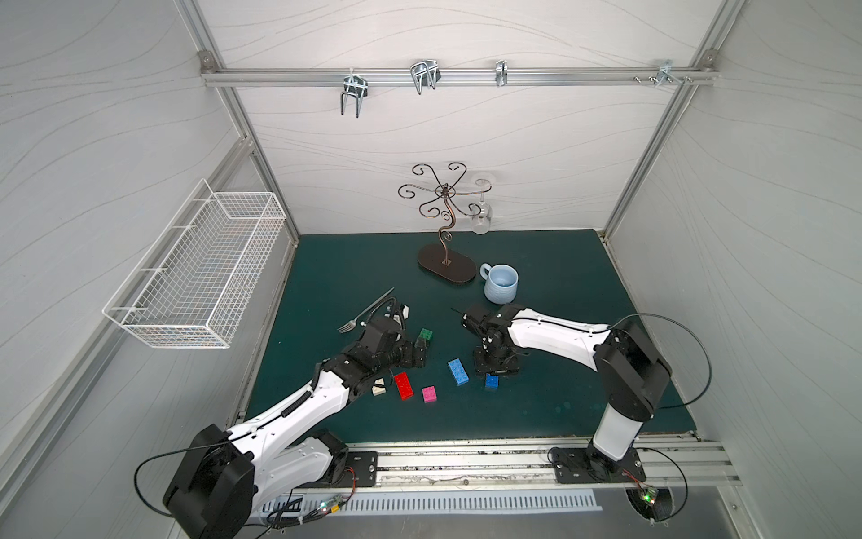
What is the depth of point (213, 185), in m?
0.783
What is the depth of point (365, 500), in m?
0.717
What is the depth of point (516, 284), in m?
0.998
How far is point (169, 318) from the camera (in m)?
0.644
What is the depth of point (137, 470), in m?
0.406
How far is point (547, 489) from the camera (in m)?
0.736
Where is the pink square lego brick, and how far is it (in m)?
(429, 393), 0.850 m
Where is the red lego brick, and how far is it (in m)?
(406, 391), 0.851 m
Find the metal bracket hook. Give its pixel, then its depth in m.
(665, 73), 0.785 m
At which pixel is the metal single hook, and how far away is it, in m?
(501, 76), 0.797 m
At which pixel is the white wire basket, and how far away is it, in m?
(188, 289), 0.688 m
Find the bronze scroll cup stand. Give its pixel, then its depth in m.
(441, 263), 1.130 m
